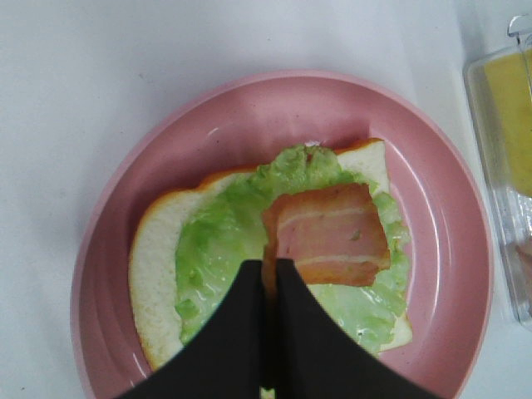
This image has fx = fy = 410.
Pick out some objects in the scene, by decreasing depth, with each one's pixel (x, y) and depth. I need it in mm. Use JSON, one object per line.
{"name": "clear plastic container", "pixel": [499, 85], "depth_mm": 230}
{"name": "pink plate", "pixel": [245, 120], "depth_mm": 199}
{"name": "green lettuce leaf", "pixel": [228, 231], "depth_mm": 178}
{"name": "white bread slice", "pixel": [153, 292], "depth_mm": 174}

